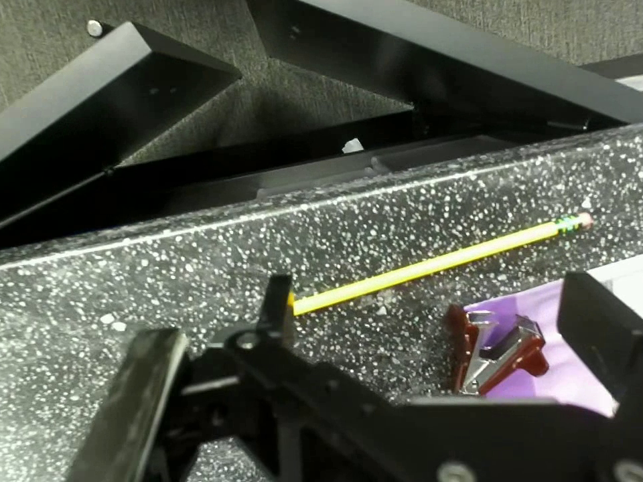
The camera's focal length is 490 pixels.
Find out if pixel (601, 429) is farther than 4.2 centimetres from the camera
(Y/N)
Y
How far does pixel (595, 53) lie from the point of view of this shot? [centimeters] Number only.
104.4
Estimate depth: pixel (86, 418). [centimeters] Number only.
27.5
